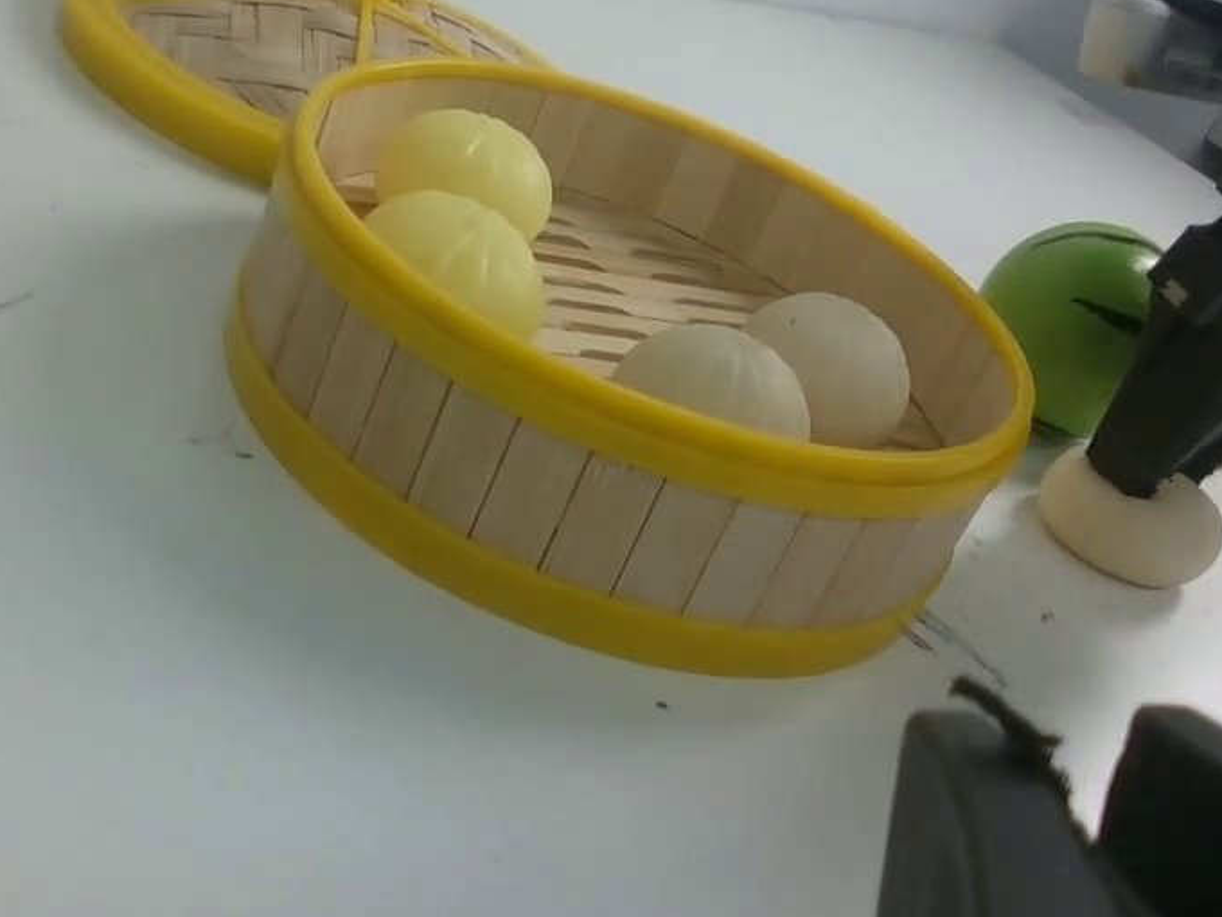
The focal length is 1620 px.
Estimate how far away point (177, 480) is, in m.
0.39
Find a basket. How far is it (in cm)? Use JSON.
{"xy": [698, 543], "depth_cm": 37.8}
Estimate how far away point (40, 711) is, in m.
0.32
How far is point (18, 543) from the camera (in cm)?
35.7
